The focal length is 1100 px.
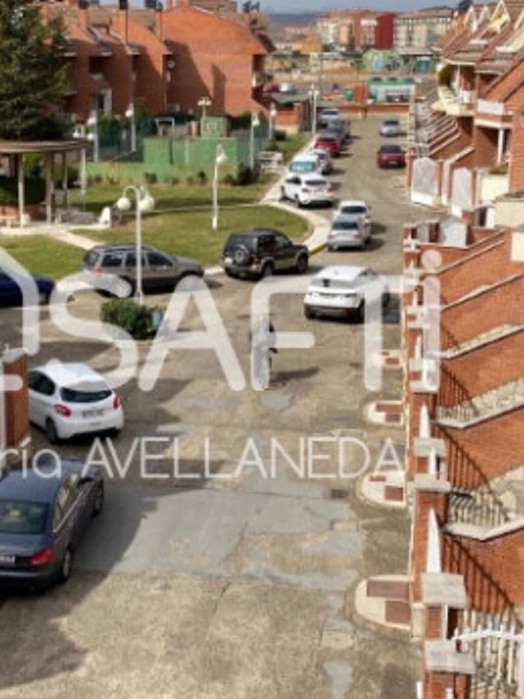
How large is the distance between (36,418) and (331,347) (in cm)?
913

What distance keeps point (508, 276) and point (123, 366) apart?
8.37 meters

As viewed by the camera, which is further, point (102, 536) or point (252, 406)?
point (252, 406)

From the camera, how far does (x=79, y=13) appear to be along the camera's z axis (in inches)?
2650

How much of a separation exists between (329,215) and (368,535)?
1263 inches

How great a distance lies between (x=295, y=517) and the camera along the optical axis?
1657cm

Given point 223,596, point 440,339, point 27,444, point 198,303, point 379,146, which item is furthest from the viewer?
point 379,146

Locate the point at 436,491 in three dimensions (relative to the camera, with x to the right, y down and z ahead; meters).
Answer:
(1.97, 1.62, 12.83)

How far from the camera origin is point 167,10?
249ft

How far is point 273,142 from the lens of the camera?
6979 cm

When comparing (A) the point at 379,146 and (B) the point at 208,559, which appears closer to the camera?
(B) the point at 208,559

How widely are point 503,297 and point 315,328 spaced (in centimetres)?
783

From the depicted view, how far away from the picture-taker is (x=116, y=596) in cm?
1389

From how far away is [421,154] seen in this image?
53858 millimetres

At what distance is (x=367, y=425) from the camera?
21.0 meters

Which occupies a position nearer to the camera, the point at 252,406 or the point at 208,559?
the point at 208,559

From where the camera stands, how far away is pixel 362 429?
2074cm

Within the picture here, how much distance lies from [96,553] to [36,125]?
31273 millimetres

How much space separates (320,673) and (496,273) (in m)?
13.0

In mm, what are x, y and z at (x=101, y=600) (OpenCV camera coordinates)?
(-2022, 3160, 13784)

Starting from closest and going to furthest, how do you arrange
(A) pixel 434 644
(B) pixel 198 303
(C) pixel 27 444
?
(A) pixel 434 644
(C) pixel 27 444
(B) pixel 198 303

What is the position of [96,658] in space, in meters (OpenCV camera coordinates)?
(-1.88, 3.49, 12.37)

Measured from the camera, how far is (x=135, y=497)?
17227 millimetres
